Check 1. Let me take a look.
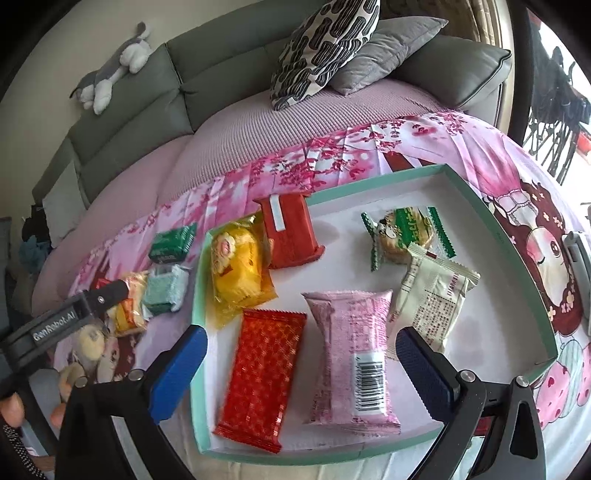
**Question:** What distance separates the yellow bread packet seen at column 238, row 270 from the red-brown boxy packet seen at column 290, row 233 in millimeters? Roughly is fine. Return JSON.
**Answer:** {"estimate_mm": 57}

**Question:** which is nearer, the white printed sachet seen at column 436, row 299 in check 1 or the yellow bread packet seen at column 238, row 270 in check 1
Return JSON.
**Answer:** {"estimate": "white printed sachet"}

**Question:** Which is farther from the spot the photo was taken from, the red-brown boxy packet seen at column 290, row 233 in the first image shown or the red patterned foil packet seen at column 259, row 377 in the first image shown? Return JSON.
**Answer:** {"estimate": "red-brown boxy packet"}

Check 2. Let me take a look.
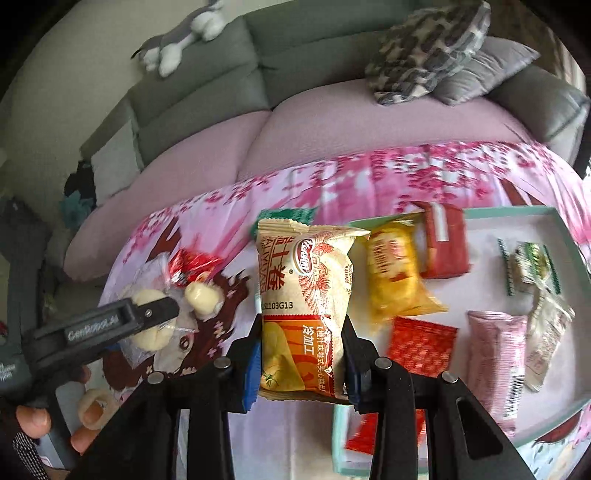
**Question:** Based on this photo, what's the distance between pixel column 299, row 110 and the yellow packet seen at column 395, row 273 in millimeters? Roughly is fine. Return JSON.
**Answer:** {"estimate_mm": 579}

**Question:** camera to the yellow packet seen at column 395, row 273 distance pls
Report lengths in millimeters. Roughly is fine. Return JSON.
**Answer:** {"estimate_mm": 162}

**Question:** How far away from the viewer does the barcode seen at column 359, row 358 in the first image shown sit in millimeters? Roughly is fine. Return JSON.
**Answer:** {"estimate_mm": 126}

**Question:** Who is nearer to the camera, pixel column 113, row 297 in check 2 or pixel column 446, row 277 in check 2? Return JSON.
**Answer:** {"estimate": "pixel column 446, row 277 in check 2"}

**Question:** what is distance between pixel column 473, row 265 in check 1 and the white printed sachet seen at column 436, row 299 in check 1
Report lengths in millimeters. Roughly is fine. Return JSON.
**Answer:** {"estimate_mm": 68}

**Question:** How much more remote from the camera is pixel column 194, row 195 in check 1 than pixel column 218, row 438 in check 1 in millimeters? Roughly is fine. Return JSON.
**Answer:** {"estimate_mm": 227}

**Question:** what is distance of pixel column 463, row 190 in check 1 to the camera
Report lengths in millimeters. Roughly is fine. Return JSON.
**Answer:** {"estimate_mm": 189}

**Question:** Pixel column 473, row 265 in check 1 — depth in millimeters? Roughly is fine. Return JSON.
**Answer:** {"estimate_mm": 163}

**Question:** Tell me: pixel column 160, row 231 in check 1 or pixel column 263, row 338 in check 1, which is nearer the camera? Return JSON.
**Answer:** {"estimate": "pixel column 263, row 338 in check 1"}

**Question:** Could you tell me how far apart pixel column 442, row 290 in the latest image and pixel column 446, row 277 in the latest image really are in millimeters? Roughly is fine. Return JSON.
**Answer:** {"estimate_mm": 13}

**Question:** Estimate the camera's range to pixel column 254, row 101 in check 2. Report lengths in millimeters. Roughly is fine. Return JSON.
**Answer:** {"estimate_mm": 764}

